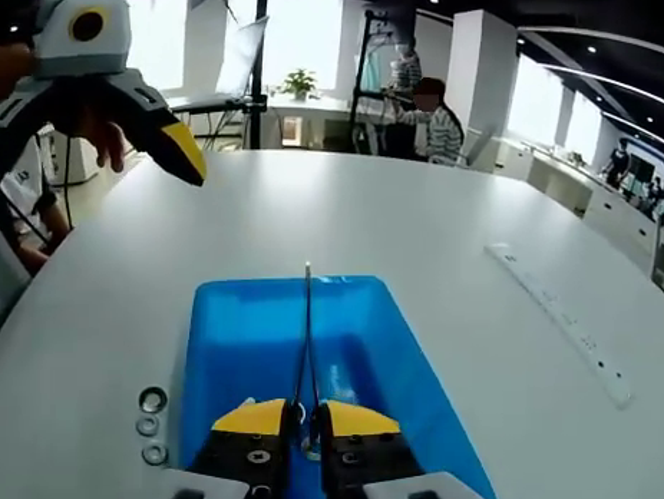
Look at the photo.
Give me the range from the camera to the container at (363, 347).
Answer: 0.7 feet
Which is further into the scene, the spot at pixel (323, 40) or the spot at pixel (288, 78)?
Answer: the spot at pixel (323, 40)
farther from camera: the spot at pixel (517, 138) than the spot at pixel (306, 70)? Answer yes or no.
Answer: yes
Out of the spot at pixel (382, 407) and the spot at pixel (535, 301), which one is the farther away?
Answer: the spot at pixel (535, 301)
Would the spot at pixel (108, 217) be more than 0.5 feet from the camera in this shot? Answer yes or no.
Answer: yes
